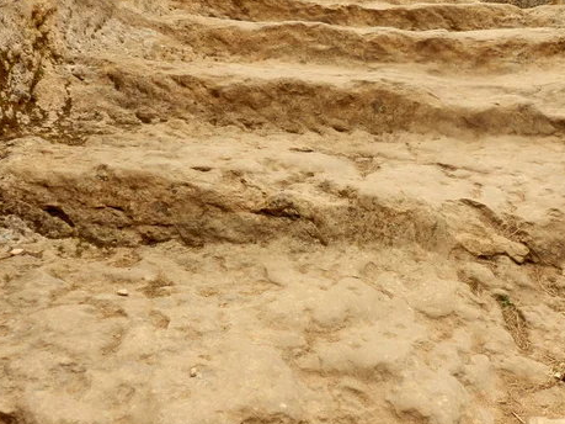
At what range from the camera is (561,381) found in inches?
57.6

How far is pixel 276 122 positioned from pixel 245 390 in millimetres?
1567

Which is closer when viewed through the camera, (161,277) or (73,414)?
(73,414)

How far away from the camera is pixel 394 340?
1486 mm

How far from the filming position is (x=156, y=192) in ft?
6.14

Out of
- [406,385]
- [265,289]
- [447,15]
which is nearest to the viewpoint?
[406,385]

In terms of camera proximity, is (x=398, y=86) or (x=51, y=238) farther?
(x=398, y=86)

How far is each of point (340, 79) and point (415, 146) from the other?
1.74ft

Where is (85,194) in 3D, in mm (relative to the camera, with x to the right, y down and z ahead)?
(-707, -63, 1827)

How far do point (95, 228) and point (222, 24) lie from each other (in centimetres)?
171

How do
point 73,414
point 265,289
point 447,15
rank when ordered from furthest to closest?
point 447,15 → point 265,289 → point 73,414

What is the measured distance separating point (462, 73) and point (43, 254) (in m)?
2.62

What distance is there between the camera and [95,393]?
1175 mm

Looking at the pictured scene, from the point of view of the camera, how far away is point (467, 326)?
163cm

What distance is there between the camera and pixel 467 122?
265 cm

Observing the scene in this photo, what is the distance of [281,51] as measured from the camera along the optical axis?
9.96 ft

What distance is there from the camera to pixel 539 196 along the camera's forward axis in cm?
212

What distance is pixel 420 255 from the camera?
189cm

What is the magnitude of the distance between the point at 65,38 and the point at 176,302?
60.0 inches

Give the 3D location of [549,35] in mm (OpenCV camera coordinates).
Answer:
(1754, -1157, 3310)

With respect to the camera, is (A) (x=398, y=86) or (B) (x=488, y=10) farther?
(B) (x=488, y=10)

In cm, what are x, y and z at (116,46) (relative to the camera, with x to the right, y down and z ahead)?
(-84, -84, 261)

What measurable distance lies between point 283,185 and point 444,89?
1346 millimetres
